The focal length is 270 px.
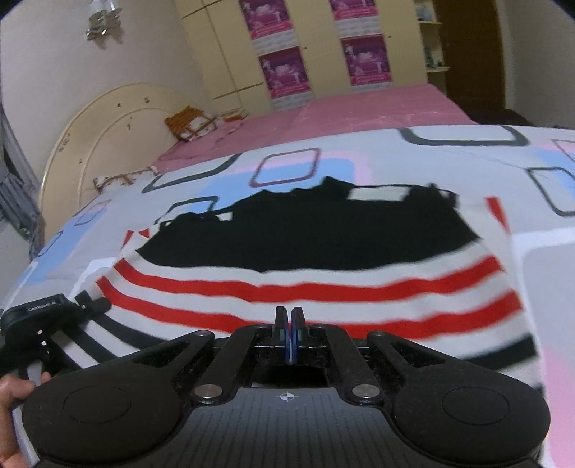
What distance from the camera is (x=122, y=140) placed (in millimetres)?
1308

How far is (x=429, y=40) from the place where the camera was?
1828 mm

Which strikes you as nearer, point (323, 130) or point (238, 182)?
point (238, 182)

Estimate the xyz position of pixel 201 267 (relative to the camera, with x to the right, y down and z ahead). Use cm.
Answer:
(-9.0, 1.9, 27.0)

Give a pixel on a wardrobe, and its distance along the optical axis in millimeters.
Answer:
(323, 47), 1855 millimeters

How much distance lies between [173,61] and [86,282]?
2.258 m

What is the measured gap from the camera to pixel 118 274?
0.298m

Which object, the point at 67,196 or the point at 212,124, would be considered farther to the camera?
the point at 212,124

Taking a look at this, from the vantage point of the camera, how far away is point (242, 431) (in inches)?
1.76

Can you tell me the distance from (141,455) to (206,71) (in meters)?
2.824

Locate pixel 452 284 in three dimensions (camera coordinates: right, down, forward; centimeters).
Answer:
(12.7, 2.7, 17.8)

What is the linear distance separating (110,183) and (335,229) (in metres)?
1.379

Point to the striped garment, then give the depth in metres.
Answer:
(316, 274), 0.224 metres

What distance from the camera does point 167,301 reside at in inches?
9.62

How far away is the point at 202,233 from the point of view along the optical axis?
1.085 feet

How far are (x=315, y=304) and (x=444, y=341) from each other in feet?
0.325

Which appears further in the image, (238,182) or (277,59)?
(277,59)

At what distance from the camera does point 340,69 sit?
198.3 centimetres

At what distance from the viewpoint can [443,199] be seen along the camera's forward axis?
0.238 metres
